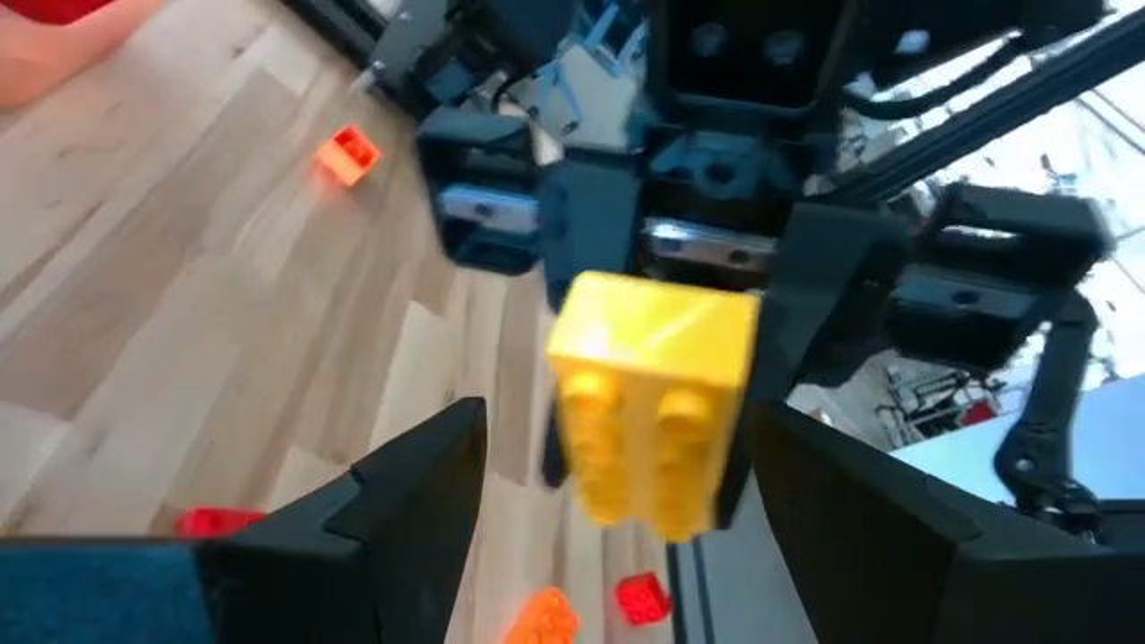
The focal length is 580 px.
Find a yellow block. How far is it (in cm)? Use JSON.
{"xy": [650, 349], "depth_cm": 10.6}
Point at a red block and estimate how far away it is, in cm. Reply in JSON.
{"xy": [641, 598], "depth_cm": 45.1}
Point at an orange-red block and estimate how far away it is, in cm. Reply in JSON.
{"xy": [347, 154], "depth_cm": 41.6}
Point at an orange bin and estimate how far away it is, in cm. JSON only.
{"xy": [61, 34], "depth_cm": 25.1}
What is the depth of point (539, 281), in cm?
58.2
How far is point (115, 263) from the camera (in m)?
0.283
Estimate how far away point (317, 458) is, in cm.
32.0
